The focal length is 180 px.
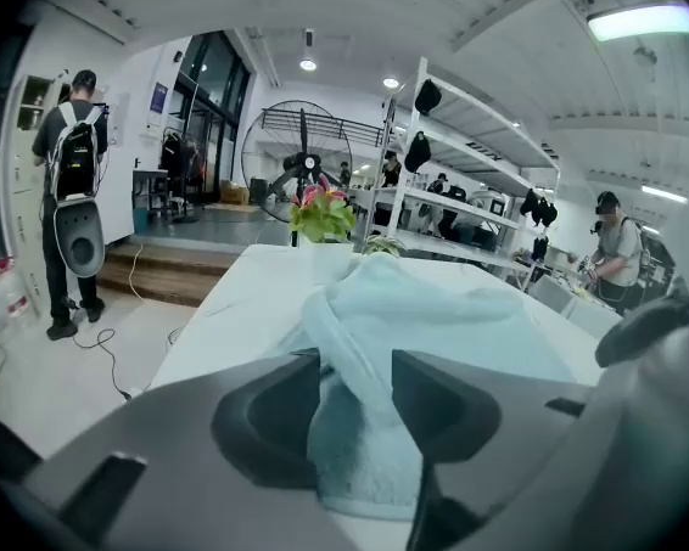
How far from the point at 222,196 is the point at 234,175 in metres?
1.110

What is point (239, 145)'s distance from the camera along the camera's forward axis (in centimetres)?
452.4

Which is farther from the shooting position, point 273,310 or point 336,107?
point 336,107

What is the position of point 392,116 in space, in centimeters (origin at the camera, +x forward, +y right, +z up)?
(129.1, 42.0, 144.0)

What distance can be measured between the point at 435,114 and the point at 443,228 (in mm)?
1633

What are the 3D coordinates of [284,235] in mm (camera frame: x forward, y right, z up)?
(2289, -780, 513)

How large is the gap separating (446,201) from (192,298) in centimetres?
197.1

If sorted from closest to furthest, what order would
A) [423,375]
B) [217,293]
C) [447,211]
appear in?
[423,375]
[217,293]
[447,211]

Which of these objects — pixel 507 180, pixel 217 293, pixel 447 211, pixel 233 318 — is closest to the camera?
pixel 233 318

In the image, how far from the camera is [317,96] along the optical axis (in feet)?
15.717

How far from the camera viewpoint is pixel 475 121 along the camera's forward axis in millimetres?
1083

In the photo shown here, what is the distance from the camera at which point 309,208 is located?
243 mm

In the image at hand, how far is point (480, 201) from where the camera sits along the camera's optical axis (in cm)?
139.9

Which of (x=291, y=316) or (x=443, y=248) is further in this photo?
(x=443, y=248)

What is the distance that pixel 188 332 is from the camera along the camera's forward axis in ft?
0.469

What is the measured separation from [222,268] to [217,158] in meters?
4.540

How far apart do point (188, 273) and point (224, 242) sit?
479 mm

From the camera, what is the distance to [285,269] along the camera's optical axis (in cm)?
30.7

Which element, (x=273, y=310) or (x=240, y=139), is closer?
(x=273, y=310)

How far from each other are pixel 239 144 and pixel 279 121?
5652 millimetres

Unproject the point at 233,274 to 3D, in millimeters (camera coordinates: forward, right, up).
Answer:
(258, -169, 0)

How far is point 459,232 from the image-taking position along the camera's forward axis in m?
2.129

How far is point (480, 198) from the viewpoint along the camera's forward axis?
1.397m
